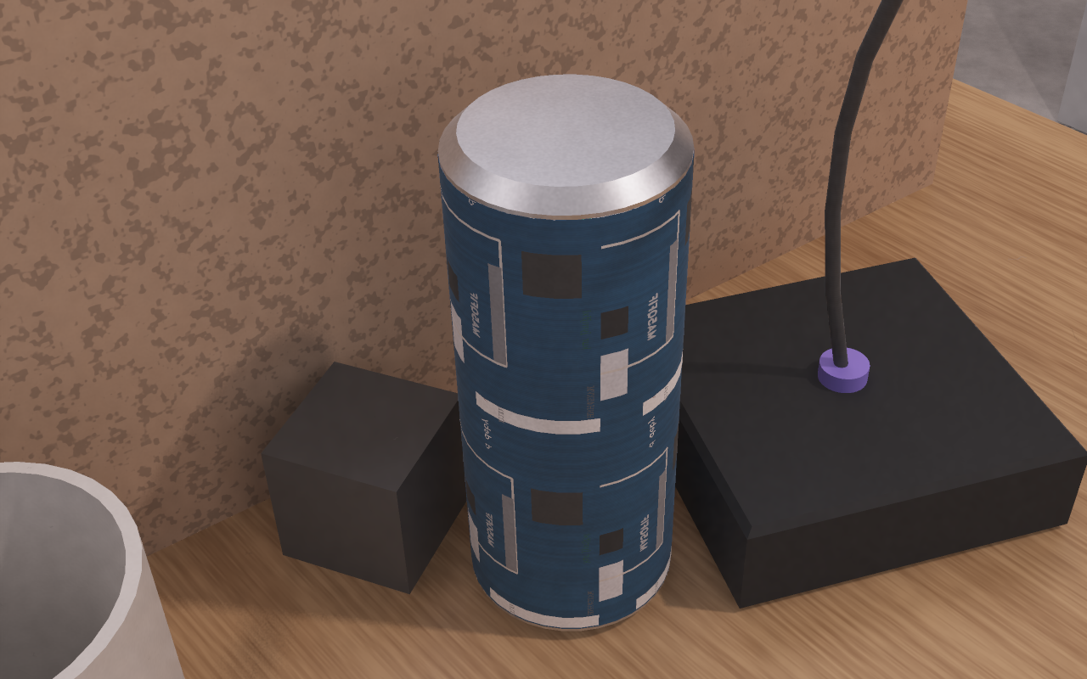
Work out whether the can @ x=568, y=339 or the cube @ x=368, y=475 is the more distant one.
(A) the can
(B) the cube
(B) the cube
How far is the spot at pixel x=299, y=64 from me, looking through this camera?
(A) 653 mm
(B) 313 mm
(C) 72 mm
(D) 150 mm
(B) 313 mm
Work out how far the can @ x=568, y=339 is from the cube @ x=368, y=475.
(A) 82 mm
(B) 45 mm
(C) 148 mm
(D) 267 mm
(A) 82 mm
